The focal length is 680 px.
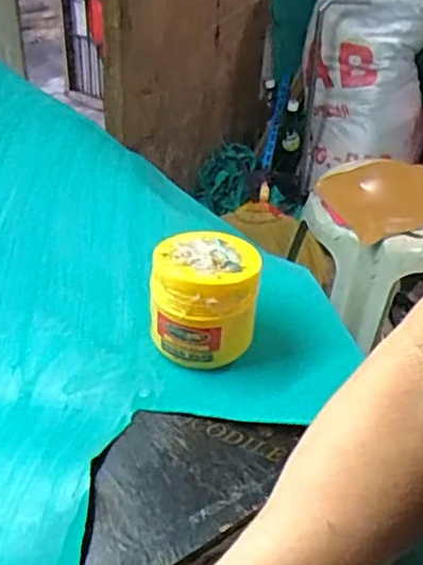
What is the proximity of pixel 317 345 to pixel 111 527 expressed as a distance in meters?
0.257

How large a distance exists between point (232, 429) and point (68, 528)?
15.5 centimetres

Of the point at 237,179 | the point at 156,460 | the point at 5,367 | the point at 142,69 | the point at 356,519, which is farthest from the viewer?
the point at 237,179

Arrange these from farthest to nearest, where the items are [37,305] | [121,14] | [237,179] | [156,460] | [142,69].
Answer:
1. [237,179]
2. [142,69]
3. [121,14]
4. [37,305]
5. [156,460]

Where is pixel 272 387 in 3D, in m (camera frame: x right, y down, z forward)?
(0.053, 0.092, 0.588)

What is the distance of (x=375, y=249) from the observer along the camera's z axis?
1.077 metres

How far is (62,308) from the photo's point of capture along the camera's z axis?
0.659 metres

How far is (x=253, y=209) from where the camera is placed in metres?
1.884

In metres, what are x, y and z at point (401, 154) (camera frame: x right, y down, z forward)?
(0.534, -0.358, 1.914)

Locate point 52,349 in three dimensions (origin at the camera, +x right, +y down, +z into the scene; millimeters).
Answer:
(-145, 61, 615)

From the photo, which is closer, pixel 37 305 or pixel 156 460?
pixel 156 460

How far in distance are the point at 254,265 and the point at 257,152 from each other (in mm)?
1544

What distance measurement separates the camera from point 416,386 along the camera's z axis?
1.125 feet

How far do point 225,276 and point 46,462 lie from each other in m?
0.202

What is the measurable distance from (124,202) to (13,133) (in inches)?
8.24

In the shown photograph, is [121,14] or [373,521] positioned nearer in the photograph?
[373,521]

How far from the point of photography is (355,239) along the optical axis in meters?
1.091

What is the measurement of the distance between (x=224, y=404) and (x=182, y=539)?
12.5 centimetres

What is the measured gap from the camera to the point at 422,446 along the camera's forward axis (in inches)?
13.20

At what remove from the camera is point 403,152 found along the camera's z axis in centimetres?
191.4

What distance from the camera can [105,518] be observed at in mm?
493

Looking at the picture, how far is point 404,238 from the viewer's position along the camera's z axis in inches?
42.26

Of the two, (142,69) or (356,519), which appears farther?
(142,69)
